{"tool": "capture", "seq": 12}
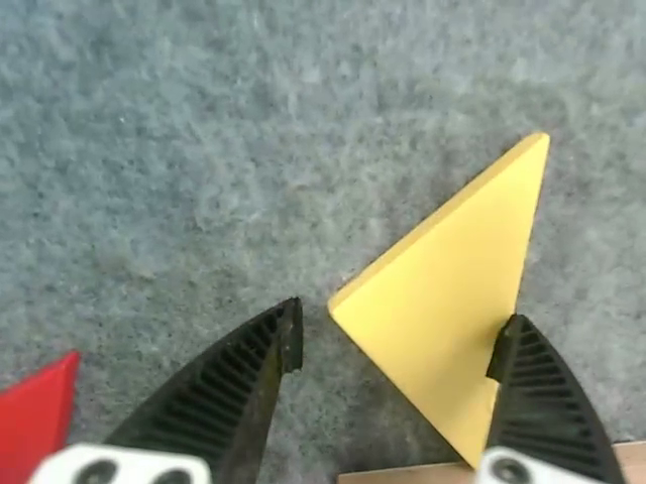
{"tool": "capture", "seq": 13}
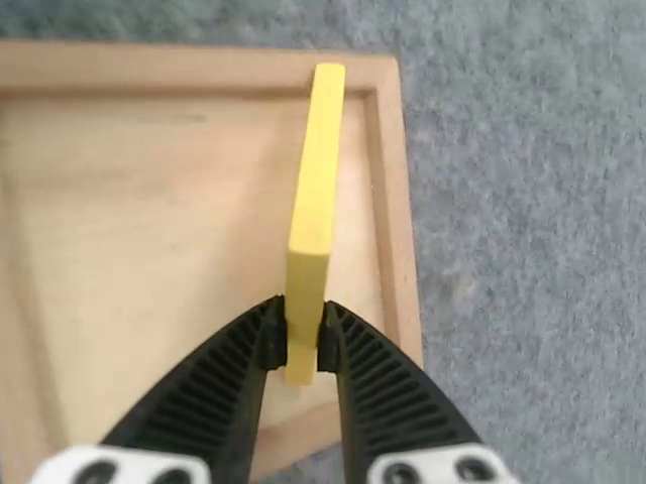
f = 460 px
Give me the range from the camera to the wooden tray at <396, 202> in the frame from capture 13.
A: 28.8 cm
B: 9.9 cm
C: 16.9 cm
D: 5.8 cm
C: 16.9 cm
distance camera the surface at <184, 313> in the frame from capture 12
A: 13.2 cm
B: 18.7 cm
A: 13.2 cm
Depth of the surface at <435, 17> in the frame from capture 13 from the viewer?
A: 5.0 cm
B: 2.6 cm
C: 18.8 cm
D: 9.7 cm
C: 18.8 cm
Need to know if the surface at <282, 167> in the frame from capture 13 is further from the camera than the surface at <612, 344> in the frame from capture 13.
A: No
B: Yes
A: No
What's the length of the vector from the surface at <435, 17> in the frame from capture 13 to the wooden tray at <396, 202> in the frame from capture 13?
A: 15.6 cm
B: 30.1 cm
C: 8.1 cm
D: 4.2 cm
C: 8.1 cm
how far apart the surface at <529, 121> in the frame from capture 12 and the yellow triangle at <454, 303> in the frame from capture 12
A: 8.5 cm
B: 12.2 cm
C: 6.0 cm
C: 6.0 cm
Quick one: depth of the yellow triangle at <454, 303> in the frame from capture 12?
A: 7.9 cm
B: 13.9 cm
B: 13.9 cm
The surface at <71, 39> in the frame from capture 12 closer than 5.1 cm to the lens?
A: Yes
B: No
B: No
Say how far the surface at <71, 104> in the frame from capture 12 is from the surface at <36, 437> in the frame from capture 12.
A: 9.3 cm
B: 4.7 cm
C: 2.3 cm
A: 9.3 cm
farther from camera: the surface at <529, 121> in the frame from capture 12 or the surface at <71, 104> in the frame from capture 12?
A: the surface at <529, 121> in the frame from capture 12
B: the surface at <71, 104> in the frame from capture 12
A: the surface at <529, 121> in the frame from capture 12
